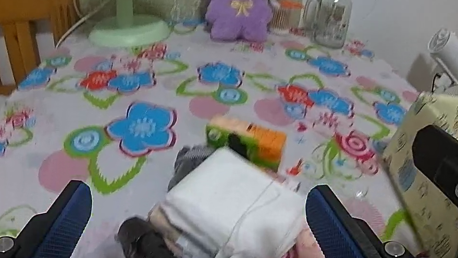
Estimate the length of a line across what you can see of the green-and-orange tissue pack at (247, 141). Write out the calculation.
Actual size ≈ 7.3 cm
Edges: (205, 129), (282, 152)
Size in the image = √((282 − 205)² + (152 − 129)²) = 80 px
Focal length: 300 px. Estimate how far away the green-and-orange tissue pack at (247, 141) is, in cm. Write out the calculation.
Distance = focal length × actual size ÷ size in the image = 300 × 7.3 ÷ 80 = 27.4 cm
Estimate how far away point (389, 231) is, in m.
0.22
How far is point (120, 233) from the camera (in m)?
0.20
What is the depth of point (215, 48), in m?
0.56
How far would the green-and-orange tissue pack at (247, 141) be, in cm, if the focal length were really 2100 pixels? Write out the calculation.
Distance = focal length × actual size ÷ size in the image = 2100 × 7.3 ÷ 80 = 191.6 cm
